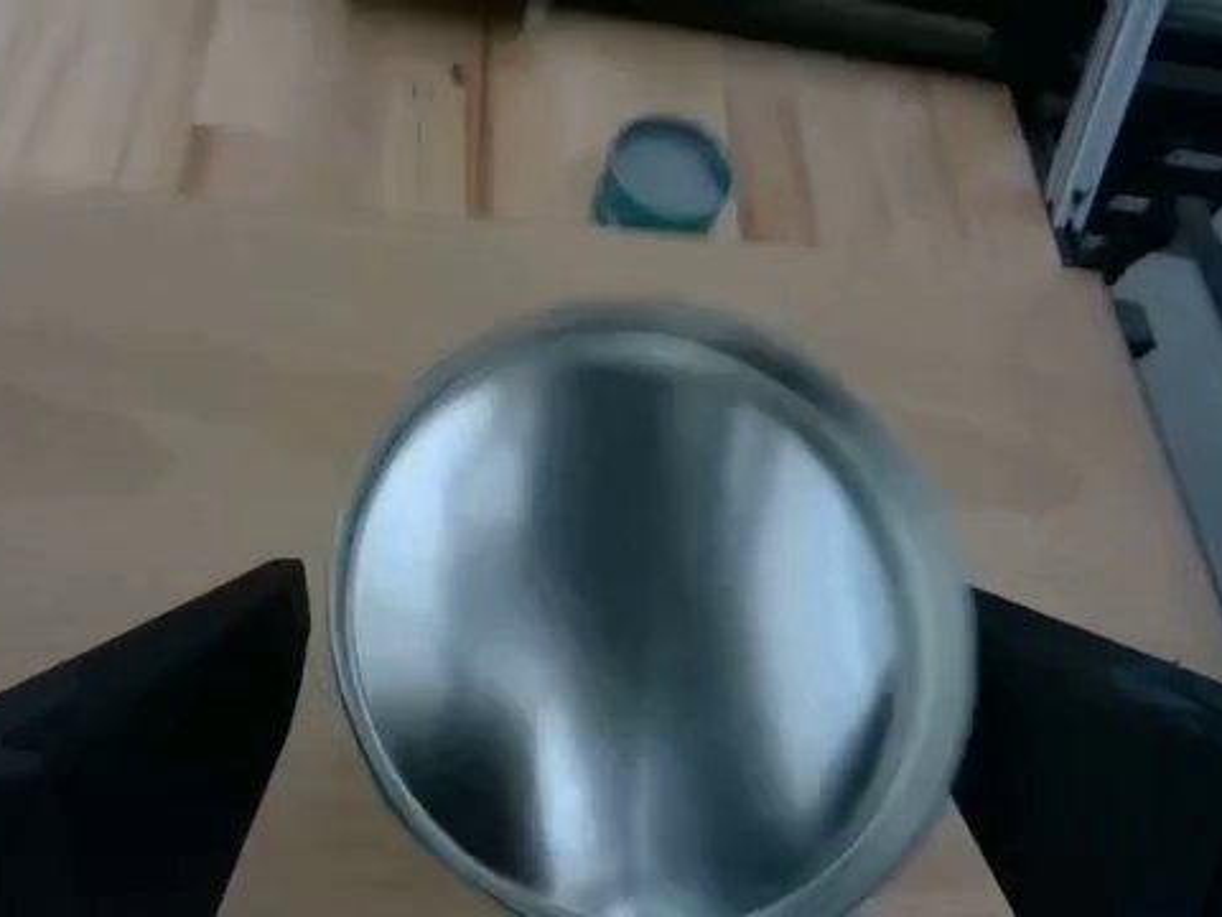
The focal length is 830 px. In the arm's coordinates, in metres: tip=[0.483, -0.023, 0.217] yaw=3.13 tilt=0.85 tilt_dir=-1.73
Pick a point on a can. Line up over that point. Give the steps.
Can: pixel (650, 666)
Where the gripper would land: (616, 610)
Offset right in the picture ≈ -0.005 m, ignoring height (the point only appears right of the landing spot because of the viewpoint)
Offset up in the picture ≈ -0.015 m
Picture right, in the arm's axes = (cos(yaw), sin(yaw)) = (cos(3.13), sin(3.13)) = (-1.000, 0.012)
Picture up, in the arm's axes = (-sin(yaw), cos(yaw)) = (-0.012, -1.000)
Move = offset right * picture right + offset up * picture up = -0.005 * (-1.000, 0.012) + (-0.015) * (-0.012, -1.000) = (0.005, 0.015) m
Goal = tip + move = (0.483, -0.023) + (0.005, 0.015) = (0.488, -0.008) m
Length of the move = sqrt(0.005^2 + 0.015^2) = 0.016 m
Already lined up (within 0.02 m)? 0.016 < 0.02, so yes
